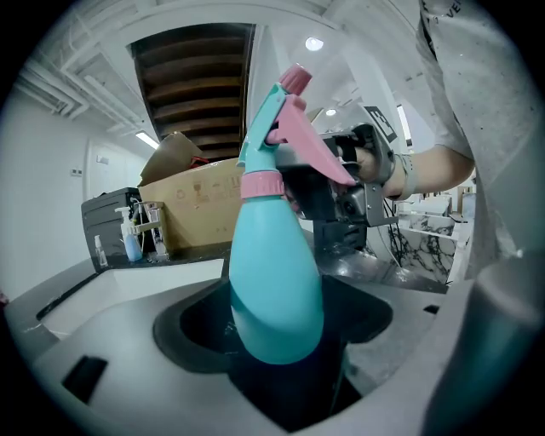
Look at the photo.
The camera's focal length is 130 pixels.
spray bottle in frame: True
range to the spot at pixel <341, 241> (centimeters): 96
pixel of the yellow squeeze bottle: Not in the image
